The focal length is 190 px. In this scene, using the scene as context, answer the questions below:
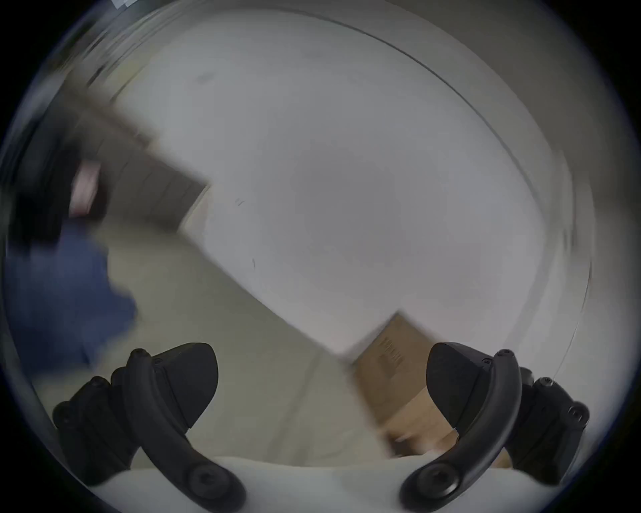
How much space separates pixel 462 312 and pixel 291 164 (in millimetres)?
1646

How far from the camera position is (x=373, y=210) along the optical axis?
3.711 feet

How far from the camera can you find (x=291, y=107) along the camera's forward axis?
107.6 centimetres

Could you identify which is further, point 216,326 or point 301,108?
point 301,108

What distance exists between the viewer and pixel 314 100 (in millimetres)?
1077

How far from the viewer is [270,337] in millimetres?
821

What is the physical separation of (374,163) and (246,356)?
126.3 cm

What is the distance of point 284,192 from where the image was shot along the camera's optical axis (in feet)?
3.649

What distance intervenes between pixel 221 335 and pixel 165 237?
2.271 ft

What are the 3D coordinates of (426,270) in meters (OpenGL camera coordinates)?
(0.721, -0.094, -1.156)

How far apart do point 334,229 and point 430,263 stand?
702mm

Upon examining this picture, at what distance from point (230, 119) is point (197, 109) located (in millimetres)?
403

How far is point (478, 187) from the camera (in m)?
1.120

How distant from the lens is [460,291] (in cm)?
116.4

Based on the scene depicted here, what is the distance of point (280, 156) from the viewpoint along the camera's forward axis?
109.9 cm

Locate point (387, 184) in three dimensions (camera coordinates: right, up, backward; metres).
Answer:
(0.432, 0.467, -1.124)

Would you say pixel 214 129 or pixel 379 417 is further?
pixel 214 129

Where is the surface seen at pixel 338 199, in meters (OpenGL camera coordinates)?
(0.112, 0.350, -1.123)

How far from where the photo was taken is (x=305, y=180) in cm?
111.3

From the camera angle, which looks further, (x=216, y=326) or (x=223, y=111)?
(x=223, y=111)

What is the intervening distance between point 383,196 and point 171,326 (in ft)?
4.129
